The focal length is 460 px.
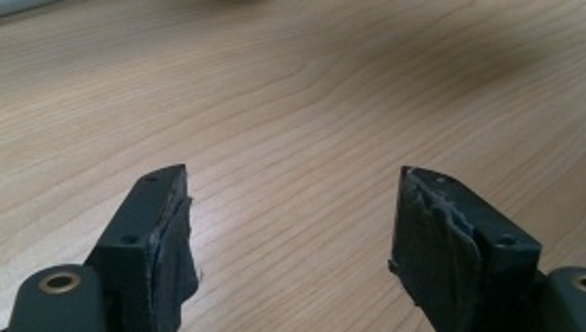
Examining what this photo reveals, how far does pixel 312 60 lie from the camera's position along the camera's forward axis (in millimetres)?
244

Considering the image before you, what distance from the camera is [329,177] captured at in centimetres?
20.6

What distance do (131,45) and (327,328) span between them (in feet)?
0.49

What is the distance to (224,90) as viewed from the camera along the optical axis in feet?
0.70

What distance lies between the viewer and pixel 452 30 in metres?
0.30

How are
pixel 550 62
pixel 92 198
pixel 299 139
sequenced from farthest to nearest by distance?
1. pixel 550 62
2. pixel 299 139
3. pixel 92 198

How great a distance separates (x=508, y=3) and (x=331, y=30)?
15.6 centimetres

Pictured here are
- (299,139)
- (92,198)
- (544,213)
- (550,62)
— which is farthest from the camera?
(550,62)

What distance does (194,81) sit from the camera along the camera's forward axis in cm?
21.1

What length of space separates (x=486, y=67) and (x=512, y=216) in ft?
0.34

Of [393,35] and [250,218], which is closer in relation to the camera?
[250,218]

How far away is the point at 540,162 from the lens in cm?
25.9

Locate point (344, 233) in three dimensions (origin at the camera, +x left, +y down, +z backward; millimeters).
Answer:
(-20, 28, -193)

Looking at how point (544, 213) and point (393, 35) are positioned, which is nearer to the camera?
point (544, 213)

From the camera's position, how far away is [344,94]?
0.24 metres

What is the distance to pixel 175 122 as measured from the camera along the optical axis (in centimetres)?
19.5

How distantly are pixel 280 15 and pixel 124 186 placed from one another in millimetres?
136

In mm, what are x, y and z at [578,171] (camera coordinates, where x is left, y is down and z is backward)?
(-153, 3, -265)

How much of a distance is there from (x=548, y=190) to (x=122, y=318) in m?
0.24

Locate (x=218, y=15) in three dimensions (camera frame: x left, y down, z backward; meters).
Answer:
(0.039, -0.077, -0.240)

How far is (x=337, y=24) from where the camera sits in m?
0.27

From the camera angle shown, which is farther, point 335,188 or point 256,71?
point 256,71

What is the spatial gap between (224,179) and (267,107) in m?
0.05
